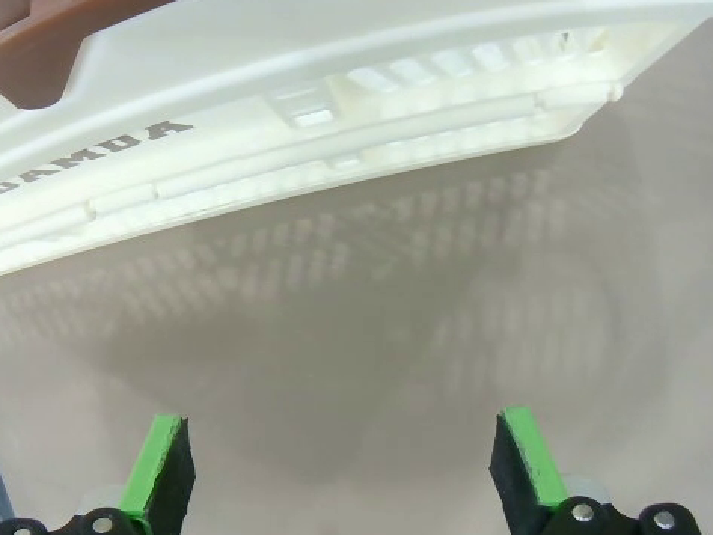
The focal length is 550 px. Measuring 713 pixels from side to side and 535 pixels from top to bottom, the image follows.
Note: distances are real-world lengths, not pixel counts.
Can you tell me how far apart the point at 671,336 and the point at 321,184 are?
0.627ft

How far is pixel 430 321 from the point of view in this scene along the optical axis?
0.26m

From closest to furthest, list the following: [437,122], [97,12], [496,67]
[97,12] < [496,67] < [437,122]

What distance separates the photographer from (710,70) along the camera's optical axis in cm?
24.0

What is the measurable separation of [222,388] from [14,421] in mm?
147

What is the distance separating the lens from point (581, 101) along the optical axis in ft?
0.54

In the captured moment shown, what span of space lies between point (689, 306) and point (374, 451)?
6.97 inches

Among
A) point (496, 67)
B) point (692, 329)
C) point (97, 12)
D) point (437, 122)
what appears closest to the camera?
point (97, 12)

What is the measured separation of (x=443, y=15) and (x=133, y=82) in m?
0.06

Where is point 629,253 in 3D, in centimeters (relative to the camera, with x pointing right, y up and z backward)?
(13.5, 0.7, -24.7)

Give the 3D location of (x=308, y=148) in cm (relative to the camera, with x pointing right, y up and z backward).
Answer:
(-1.5, 3.8, -17.2)

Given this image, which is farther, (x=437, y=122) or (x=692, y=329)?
(x=692, y=329)

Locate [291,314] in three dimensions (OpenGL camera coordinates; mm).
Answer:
(-31, -23, -264)

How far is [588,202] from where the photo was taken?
249 millimetres

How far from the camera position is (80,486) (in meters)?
0.28

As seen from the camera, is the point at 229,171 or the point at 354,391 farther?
the point at 354,391

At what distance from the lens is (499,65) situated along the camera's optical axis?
0.14 metres

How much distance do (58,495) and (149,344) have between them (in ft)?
0.41

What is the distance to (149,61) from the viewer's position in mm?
82

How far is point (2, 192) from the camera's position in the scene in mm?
150

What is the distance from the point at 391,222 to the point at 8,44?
8.09 inches

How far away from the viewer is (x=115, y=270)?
0.897 ft

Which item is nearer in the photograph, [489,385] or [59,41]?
[59,41]
